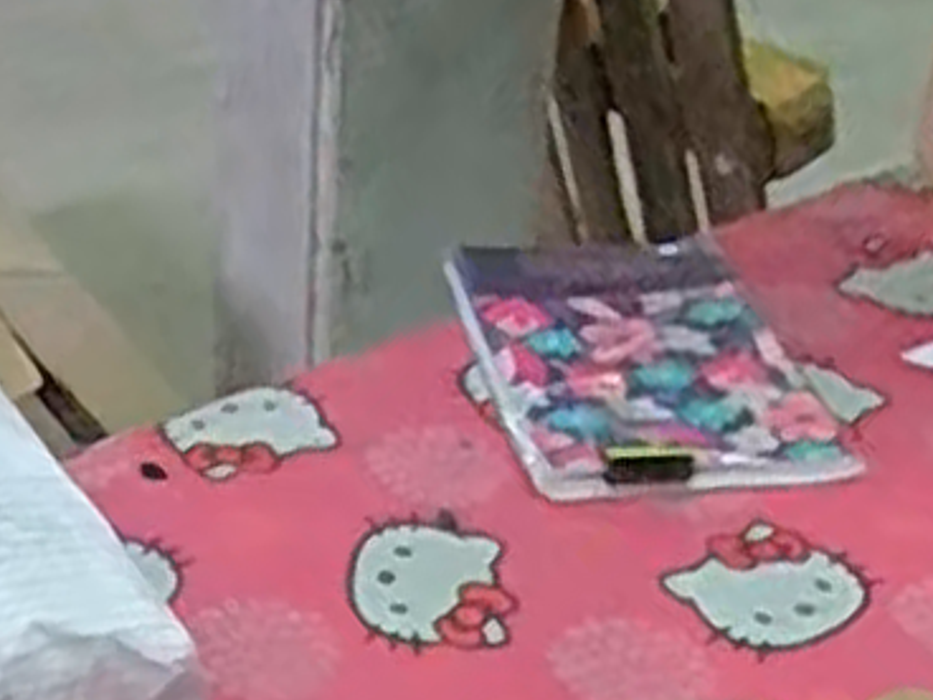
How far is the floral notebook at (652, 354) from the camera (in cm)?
87.0
